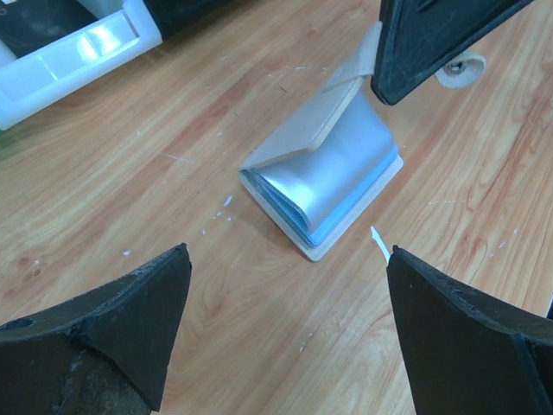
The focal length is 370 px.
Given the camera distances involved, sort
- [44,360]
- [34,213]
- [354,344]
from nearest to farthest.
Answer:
[44,360] < [354,344] < [34,213]

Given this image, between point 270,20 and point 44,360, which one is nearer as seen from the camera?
point 44,360

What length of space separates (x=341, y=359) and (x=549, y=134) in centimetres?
25.3

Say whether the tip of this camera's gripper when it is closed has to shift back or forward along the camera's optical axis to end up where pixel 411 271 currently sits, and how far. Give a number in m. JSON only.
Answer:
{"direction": "back", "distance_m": 0.029}

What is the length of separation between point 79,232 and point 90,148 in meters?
0.062

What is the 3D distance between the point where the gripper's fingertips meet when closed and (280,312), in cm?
8.4

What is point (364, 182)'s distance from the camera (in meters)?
0.230

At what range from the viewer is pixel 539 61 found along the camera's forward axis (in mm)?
333

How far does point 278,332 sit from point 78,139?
188 mm

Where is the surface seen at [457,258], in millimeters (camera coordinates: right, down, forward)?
(121, 34, 244)

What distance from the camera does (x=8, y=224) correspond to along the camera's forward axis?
234 mm

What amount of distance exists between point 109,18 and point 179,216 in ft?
0.457

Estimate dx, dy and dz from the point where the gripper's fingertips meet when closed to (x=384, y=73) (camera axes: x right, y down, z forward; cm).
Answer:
(3.9, -7.4, 0.2)

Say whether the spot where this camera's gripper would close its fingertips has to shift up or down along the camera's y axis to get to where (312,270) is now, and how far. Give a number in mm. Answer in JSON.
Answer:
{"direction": "down", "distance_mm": 21}

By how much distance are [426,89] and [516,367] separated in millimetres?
286

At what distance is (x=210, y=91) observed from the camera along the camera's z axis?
0.289 meters

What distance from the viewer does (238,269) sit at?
23.1 cm

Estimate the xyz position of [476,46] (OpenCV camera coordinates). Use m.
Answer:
(0.184, -0.148, 0.334)

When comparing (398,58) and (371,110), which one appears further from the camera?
(371,110)

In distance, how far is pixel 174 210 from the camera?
245 millimetres

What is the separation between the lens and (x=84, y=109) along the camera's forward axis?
274mm

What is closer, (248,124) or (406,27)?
(406,27)

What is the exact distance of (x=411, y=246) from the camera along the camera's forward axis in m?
0.245

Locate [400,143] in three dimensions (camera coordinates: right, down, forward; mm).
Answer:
(94, -48, 280)

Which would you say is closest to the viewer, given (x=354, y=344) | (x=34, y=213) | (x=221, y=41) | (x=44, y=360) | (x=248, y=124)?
(x=44, y=360)

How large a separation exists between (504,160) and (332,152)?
0.535ft

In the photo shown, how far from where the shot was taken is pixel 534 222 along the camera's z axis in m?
0.260
